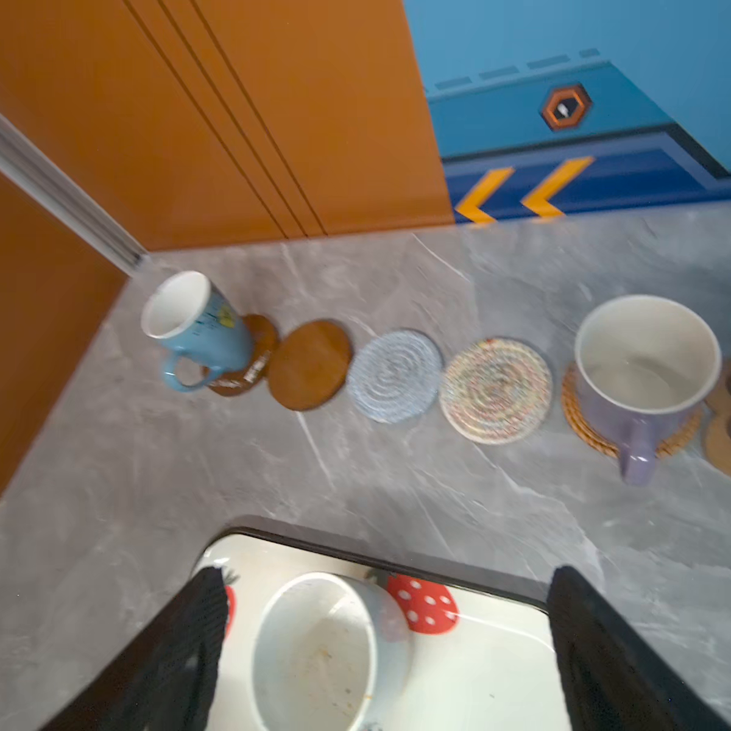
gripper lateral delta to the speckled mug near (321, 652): left by 5.5 centimeters
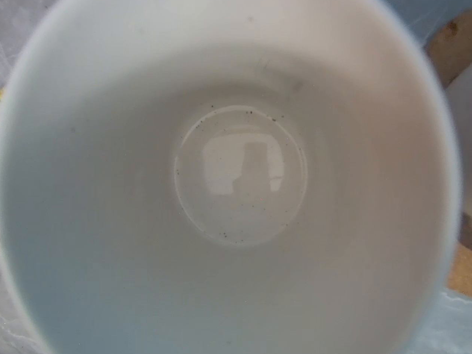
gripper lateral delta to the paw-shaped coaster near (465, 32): right by 11.0 centimeters
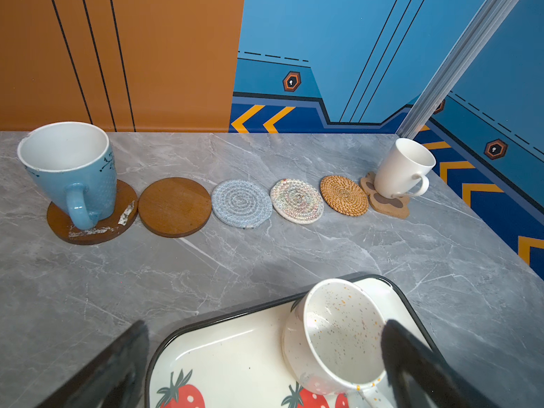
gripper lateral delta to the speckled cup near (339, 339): right by 9.5 centimeters
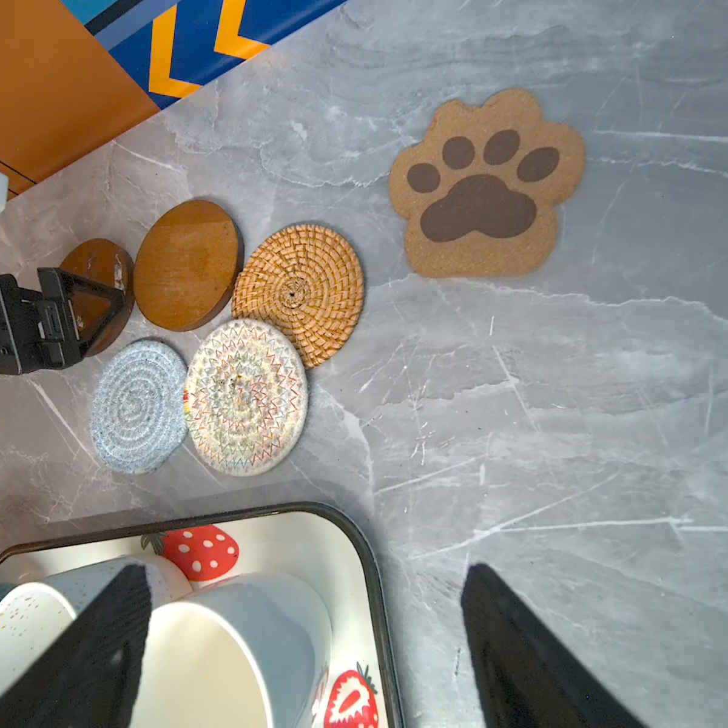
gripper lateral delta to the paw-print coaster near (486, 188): right by 11.7 centimeters
